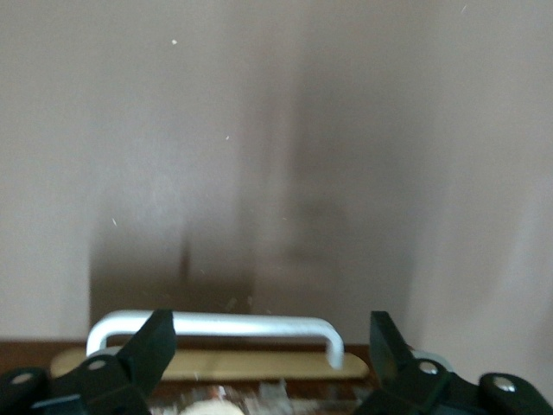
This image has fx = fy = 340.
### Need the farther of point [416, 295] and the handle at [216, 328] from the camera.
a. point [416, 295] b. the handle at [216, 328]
a

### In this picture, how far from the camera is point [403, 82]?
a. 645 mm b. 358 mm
b

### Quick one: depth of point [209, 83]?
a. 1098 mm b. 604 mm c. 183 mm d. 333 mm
d

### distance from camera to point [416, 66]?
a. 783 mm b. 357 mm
b

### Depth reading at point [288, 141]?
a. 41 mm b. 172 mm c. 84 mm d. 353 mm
d

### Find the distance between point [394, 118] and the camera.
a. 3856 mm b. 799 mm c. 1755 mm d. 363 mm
d

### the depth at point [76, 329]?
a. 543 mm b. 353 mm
b

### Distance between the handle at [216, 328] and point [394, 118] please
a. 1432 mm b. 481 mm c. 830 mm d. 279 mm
d

